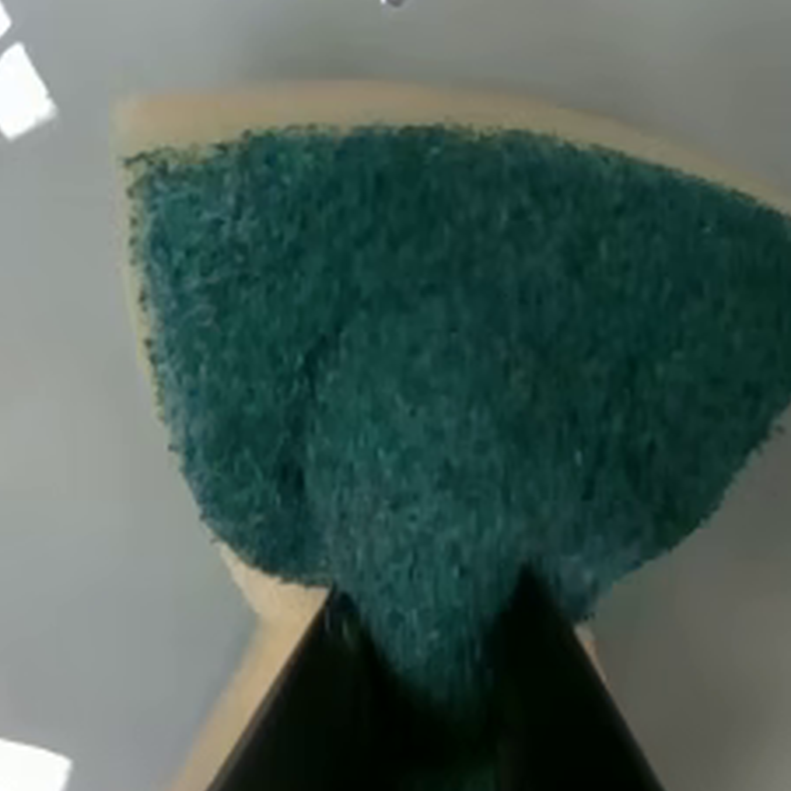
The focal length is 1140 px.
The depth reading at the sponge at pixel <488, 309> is 9 cm.
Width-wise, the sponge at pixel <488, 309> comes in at 6 cm.
